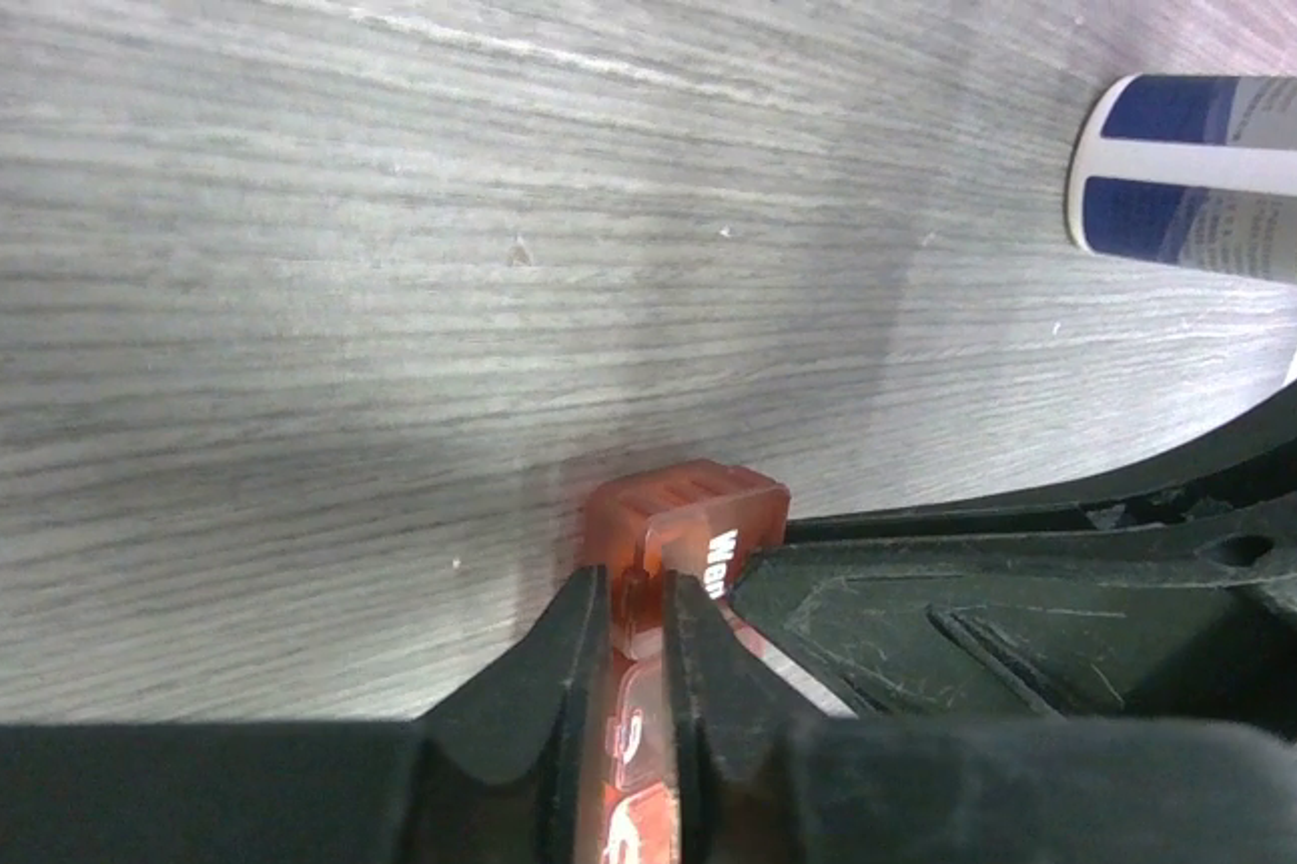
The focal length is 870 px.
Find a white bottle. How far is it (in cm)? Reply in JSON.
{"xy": [1279, 179], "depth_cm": 21.2}
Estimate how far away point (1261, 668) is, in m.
0.136
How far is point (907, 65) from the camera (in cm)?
18.3
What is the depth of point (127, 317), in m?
0.101
